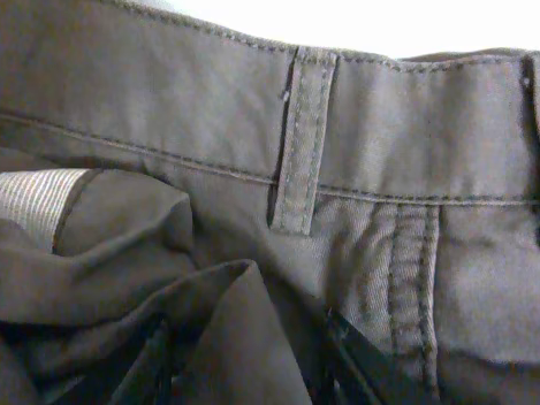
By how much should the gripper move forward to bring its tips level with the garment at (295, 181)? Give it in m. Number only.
0.028
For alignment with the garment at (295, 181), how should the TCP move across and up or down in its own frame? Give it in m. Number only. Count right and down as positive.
0.014, -0.030
